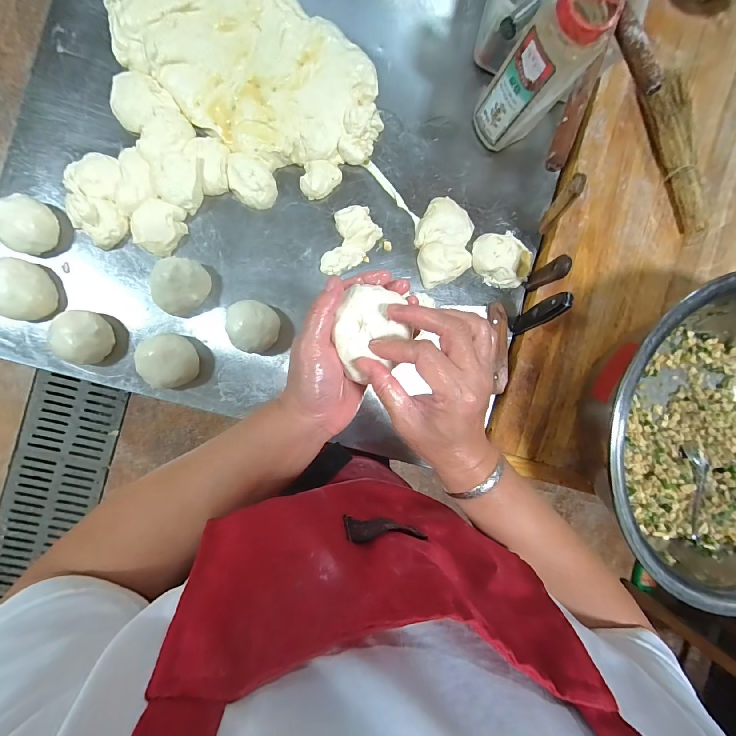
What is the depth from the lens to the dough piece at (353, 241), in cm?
52.4
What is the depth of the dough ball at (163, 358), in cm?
48.7
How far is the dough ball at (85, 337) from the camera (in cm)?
47.5
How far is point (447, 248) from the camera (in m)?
0.52
